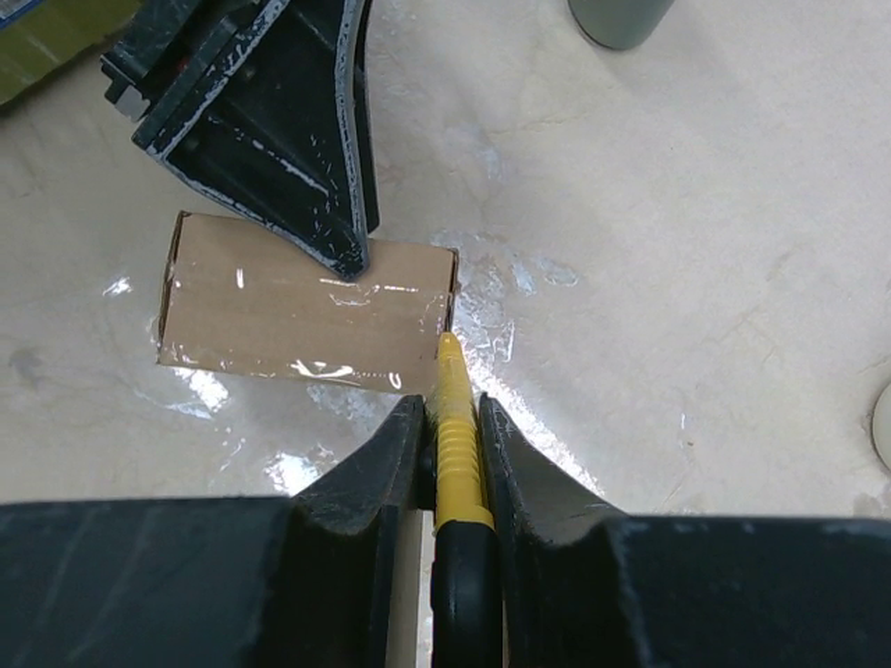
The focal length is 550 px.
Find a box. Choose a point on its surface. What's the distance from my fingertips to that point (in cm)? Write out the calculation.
Where the fingertips would meet: at (451, 408), depth ≈ 14.9 cm
Box: at (252, 306), depth ≈ 21.1 cm
Ahead = object depth - fingertip depth = 21.1 - 14.9 = 6.2 cm
Right of the fingertips ≈ -7.7 cm
Down from the fingertips ≈ -3.2 cm
Total distance = √(ahead² + right² + down²) = √(6.2² + (-7.7)² + (-3.2)²) = 10.4 cm
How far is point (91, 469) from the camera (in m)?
0.30
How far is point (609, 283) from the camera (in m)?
0.33
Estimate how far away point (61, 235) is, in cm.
30.6
